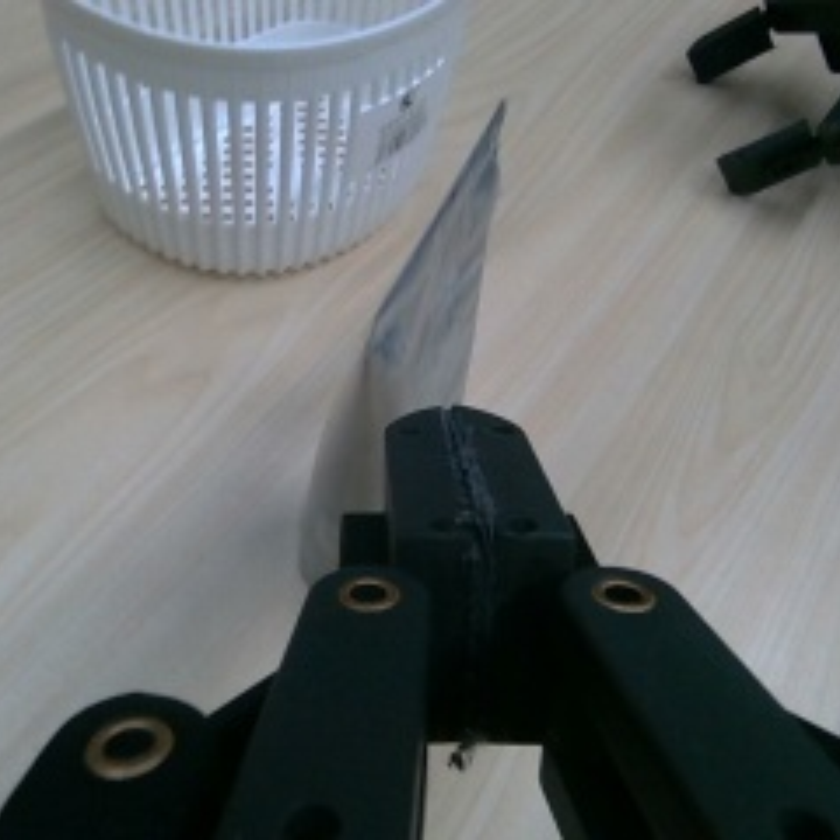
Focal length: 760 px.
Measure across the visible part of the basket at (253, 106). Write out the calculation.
Physical span ≈ 12.7 cm
Opposite edges: (82, 136), (432, 136)
Apparent span = 432 - 82 = 350 px
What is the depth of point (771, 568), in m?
0.26
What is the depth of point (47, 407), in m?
0.26
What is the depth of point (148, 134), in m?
0.24
